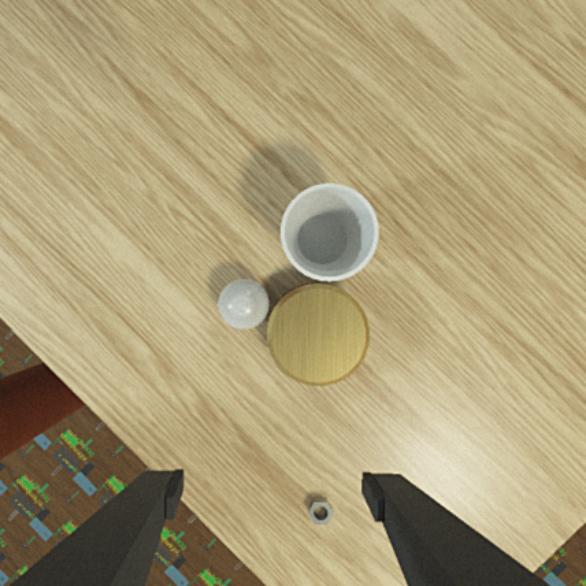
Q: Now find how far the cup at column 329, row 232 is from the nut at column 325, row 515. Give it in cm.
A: 25.0 cm
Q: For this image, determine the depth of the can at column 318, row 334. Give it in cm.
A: 39.8 cm
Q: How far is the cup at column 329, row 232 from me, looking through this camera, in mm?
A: 425 mm
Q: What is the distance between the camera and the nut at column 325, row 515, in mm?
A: 436 mm
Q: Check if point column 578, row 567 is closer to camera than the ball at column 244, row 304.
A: no
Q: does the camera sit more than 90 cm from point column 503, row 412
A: no
